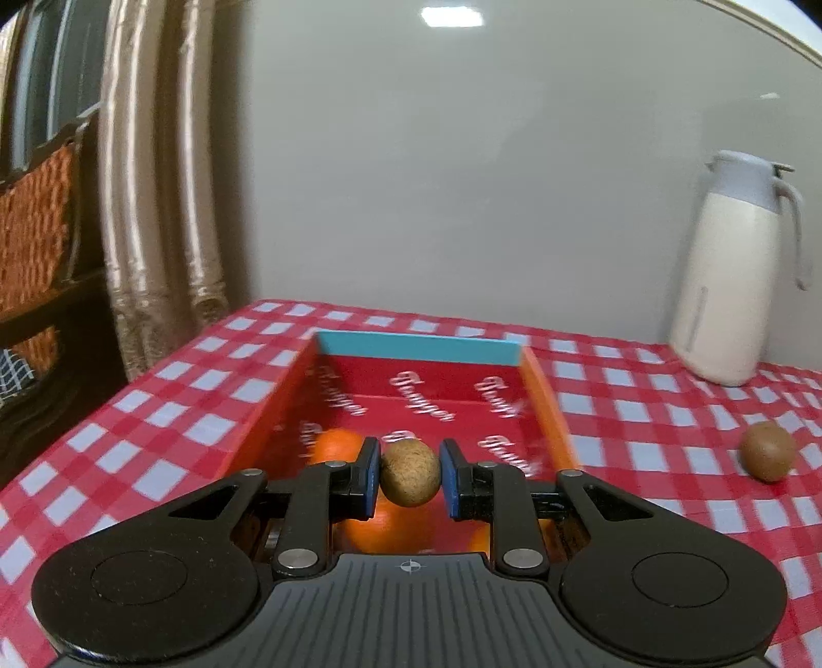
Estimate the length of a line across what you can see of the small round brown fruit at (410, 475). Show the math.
Actual span ≈ 2.4 cm
Edge pixels: (409, 438), (411, 508)
Span in the image = √((411 - 409)² + (508 - 438)²) = 70 px
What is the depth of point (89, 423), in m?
0.25
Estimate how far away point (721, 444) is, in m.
0.24
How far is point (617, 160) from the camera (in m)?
0.38
